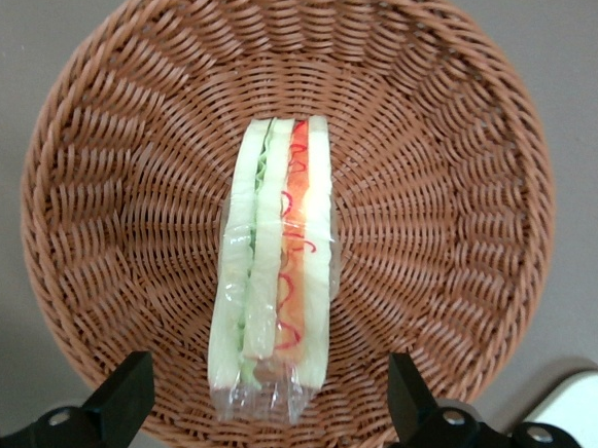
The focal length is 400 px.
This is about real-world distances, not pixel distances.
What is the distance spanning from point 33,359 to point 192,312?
0.124 meters

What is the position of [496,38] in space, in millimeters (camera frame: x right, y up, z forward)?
(130, 122, 261)

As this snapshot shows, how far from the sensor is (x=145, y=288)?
0.267m

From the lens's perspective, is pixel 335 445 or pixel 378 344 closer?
pixel 335 445

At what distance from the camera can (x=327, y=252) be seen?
0.172 meters

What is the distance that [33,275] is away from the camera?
0.725 feet

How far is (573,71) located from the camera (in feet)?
0.871

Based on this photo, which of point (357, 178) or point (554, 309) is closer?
point (357, 178)

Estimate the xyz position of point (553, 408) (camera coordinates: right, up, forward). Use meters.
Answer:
(0.193, -0.140, 0.296)

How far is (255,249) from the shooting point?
167 millimetres

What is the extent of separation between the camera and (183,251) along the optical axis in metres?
0.263

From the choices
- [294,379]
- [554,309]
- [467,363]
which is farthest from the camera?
[554,309]

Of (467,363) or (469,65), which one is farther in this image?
(467,363)

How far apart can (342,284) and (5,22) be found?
0.879 ft

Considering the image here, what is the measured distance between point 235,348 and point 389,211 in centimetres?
14.3

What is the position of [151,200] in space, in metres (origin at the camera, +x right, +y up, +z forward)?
(-0.094, 0.015, 0.256)

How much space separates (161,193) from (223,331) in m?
0.128

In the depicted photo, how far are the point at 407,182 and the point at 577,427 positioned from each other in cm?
23.9

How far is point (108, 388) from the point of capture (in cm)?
12.0

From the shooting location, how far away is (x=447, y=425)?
100mm

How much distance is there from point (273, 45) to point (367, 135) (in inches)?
3.11

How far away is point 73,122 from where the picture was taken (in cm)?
21.3

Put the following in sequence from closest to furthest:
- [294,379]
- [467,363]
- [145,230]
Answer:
[294,379], [467,363], [145,230]
